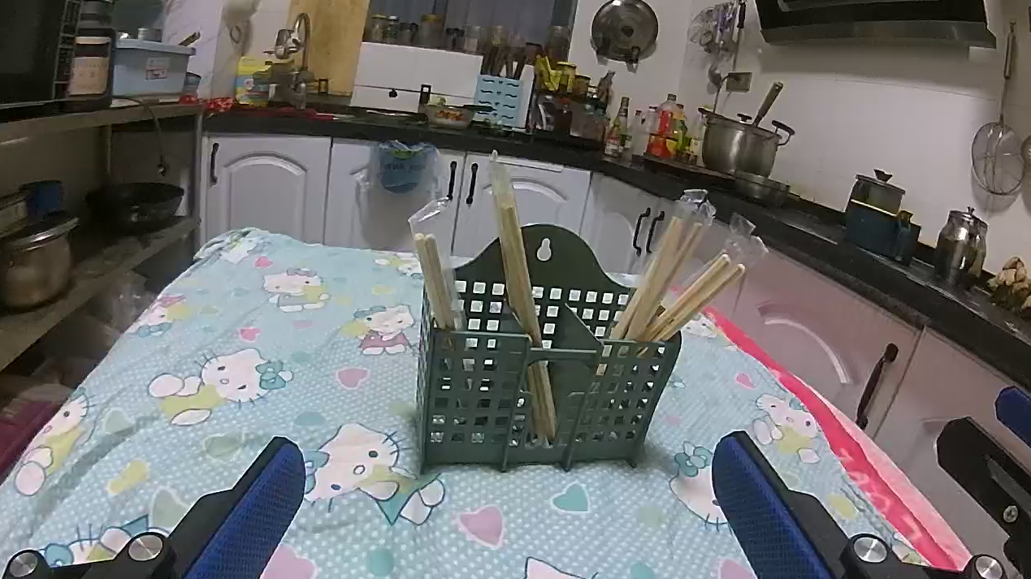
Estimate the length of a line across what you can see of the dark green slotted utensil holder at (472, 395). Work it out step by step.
Real span ≈ 17.6 cm
Edge pixels: (549, 225), (549, 462)
Apparent span = 462 − 225 = 237 px
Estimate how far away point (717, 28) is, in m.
1.682
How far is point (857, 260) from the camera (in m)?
0.568
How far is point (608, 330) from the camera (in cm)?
40.4
